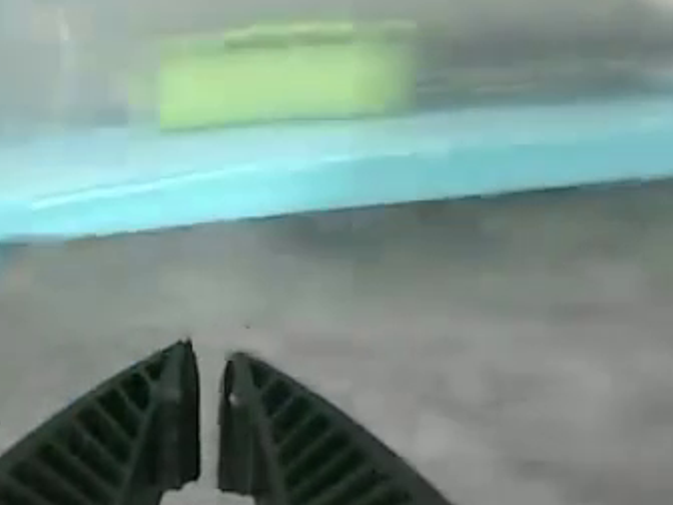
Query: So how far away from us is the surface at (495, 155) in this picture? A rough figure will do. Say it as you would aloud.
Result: Seventeen centimetres.
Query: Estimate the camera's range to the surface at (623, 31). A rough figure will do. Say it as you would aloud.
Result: Sixteen centimetres.
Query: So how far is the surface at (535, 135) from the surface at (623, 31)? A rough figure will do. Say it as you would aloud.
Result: Two centimetres.
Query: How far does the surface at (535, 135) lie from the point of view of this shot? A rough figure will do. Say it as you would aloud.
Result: Seventeen centimetres.
